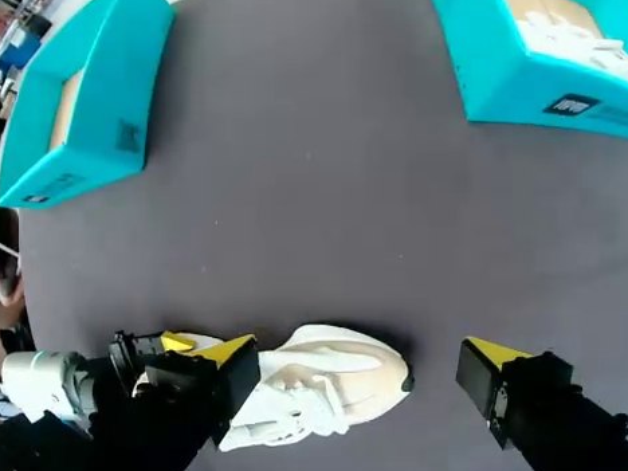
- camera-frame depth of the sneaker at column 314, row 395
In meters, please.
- around 0.202 m
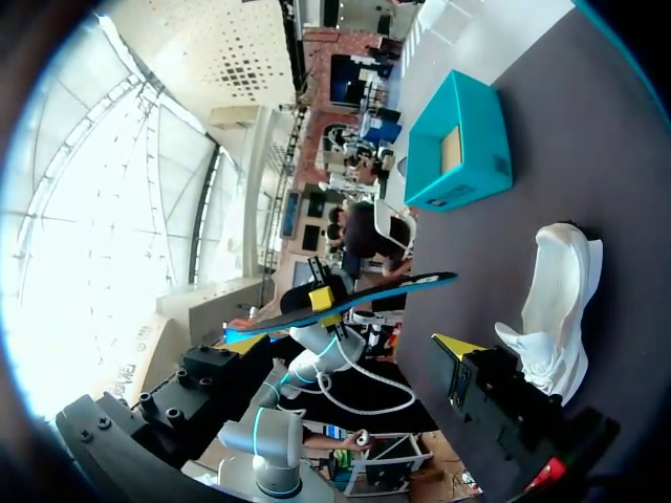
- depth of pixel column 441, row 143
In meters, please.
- around 0.705 m
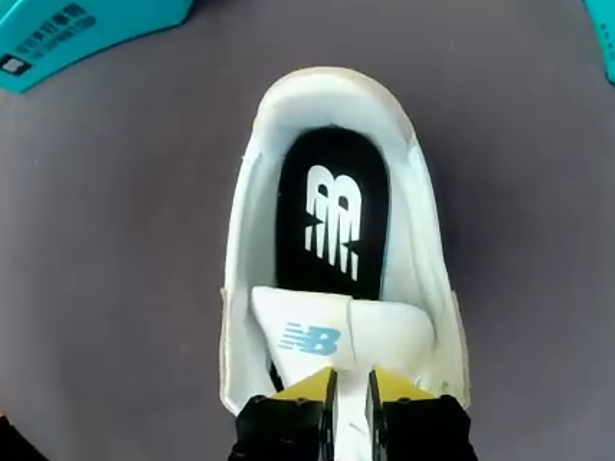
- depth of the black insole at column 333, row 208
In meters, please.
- around 0.156 m
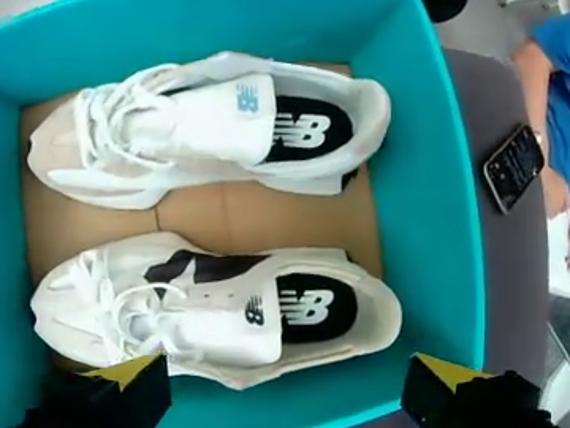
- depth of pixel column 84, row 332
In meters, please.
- around 0.196 m
